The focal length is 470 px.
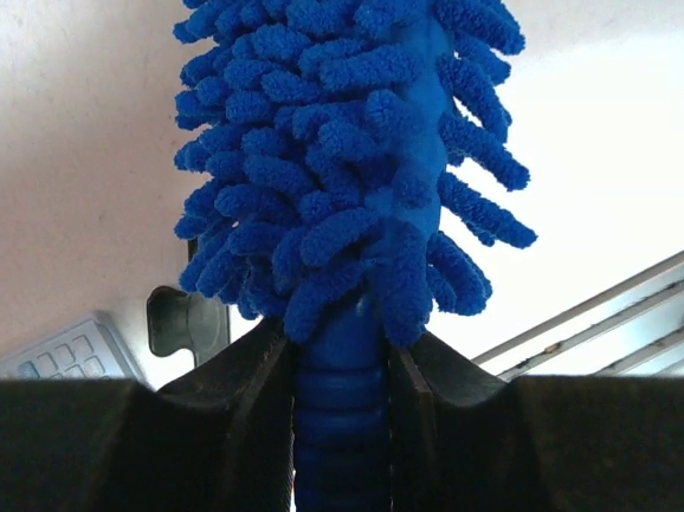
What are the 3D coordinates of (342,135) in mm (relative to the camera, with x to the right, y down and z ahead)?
(0, -25, 97)

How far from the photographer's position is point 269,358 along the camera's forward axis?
9.2 centimetres

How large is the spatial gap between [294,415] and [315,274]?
35 mm

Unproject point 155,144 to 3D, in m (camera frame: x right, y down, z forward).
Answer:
(-0.104, -0.062, 0.259)

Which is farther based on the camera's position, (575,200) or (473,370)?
(575,200)

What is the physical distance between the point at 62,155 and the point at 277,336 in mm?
218

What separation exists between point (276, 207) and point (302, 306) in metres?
0.024

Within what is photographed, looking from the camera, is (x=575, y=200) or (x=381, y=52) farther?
(x=575, y=200)

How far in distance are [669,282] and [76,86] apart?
1.229 feet

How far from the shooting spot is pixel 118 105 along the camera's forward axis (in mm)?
255

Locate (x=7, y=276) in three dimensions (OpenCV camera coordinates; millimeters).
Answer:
(-188, 11, 260)

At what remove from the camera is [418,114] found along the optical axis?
10.0cm

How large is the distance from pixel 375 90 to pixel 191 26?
58mm

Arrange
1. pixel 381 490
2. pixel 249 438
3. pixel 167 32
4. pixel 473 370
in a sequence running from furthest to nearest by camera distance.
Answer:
pixel 167 32, pixel 381 490, pixel 473 370, pixel 249 438

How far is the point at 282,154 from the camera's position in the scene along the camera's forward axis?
0.108m

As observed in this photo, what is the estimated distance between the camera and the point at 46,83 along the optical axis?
250mm

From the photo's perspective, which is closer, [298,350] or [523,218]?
[298,350]

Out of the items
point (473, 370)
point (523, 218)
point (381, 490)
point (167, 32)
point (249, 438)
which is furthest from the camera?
point (523, 218)

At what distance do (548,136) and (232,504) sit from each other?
27.5 centimetres

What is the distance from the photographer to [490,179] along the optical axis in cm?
27.5

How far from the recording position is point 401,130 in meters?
0.099

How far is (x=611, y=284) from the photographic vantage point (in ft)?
0.952

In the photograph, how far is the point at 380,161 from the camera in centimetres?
10.1
